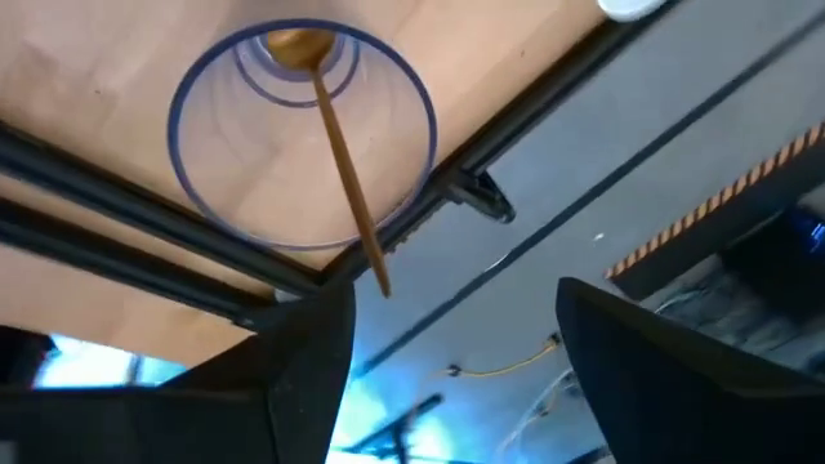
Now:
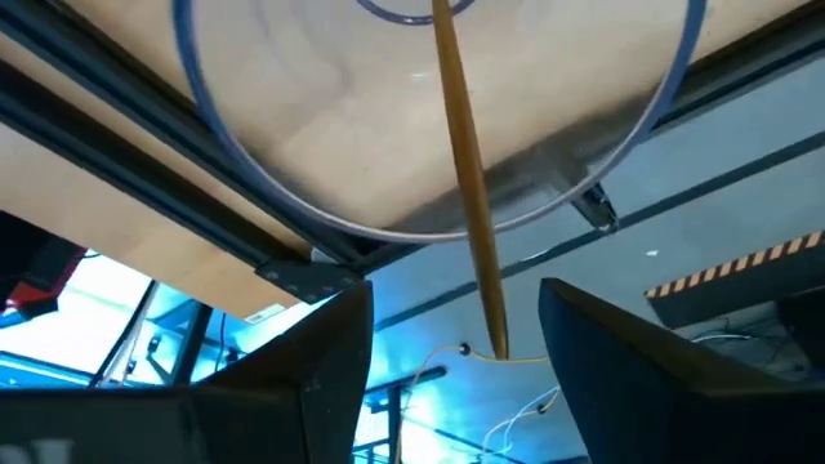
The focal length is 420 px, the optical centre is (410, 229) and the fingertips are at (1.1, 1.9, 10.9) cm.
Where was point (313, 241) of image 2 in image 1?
[275, 283]
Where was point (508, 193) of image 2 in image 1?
[422, 212]
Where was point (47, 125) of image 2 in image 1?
[44, 239]
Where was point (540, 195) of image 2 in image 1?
[446, 207]
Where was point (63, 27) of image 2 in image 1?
[60, 164]
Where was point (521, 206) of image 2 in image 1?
[435, 219]
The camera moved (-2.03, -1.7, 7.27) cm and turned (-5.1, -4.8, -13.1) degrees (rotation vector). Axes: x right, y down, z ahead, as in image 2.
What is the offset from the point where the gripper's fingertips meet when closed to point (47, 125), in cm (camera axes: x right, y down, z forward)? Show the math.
Same point in image 1: (44, 239)
Lens distortion: small
With the camera's turn undone = (44, 239) rotated by (5.1, 4.8, 13.1) degrees = (109, 128)
Disparity in x = 109 − 47 = 62 px
Pixels from centre = 109 − 410 = -301 px
Depth = (focal length × move right − pixels from centre × move ahead) ÷ disparity = (420 × (-2.03) − (-301) × 7.27) ÷ 62 = (-852.6 − (-2188.27)) ÷ 62 = 1335.67 ÷ 62 = 21.5 cm
Right of the camera ≈ -18.8 cm
Down from the camera ≈ -5.4 cm
From the fingertips = (right, down, depth) − fingertips = (-18.8, -5.4, 21.5) − (1.1, 1.9, 10.9) = (-19.9, -7.3, 10.6) cm
Would the fingertips close on that exact spot? no
